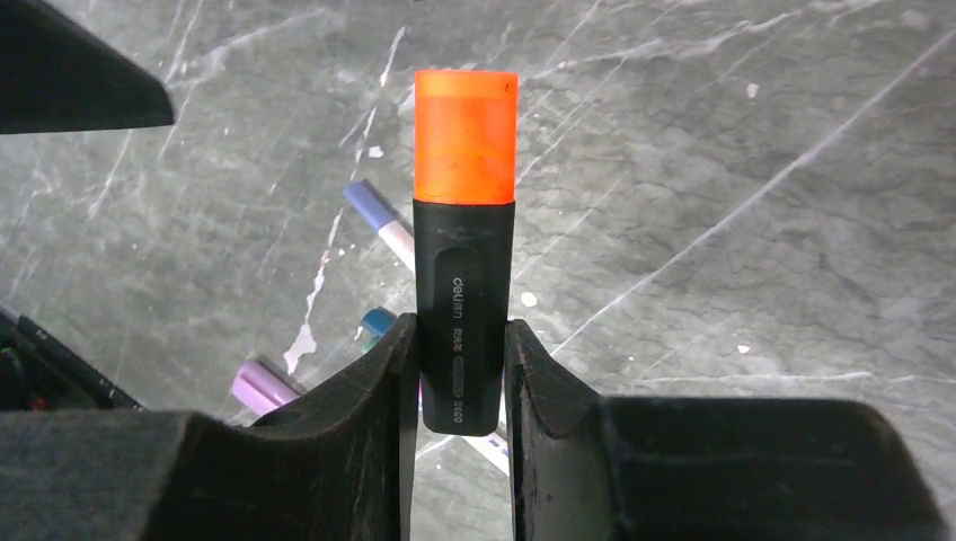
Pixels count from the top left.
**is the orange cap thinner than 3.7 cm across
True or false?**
true

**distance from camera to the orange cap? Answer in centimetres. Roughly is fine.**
12

